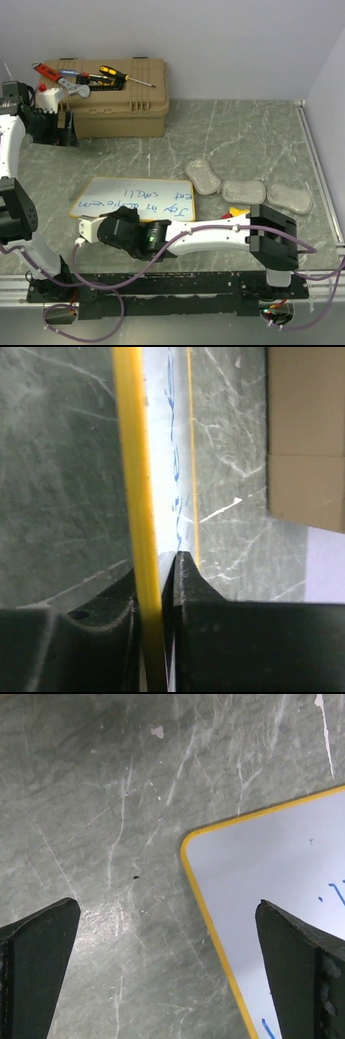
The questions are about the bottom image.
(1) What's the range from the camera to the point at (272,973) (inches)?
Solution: 4.8 in, roughly.
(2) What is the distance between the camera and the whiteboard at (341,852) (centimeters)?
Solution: Approximately 32.5 cm.
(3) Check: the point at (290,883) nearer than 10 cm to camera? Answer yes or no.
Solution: No.
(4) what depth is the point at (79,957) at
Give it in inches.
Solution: Around 13.2 in.
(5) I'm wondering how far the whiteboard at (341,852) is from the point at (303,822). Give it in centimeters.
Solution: The distance is about 5.1 cm.
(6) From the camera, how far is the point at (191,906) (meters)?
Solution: Maybe 0.349 m.
